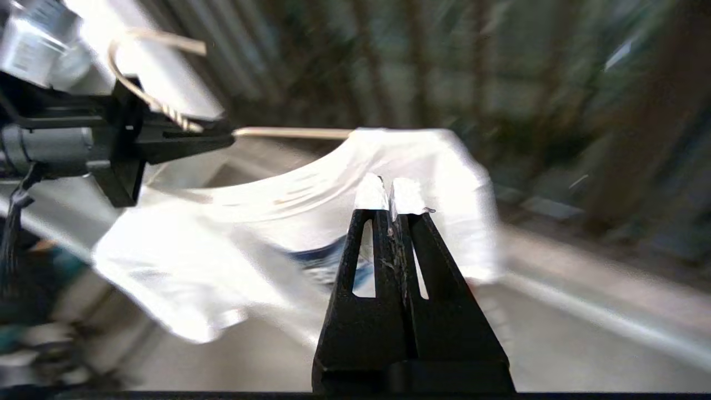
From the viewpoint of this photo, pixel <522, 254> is 102.4 cm away.
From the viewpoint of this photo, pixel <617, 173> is 73.5 cm away.
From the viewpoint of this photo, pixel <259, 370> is 132.2 cm away.
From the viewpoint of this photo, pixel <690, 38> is 47.4 cm away.
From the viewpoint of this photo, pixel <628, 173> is 72.0 cm away.
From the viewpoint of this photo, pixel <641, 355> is 102.7 cm away.
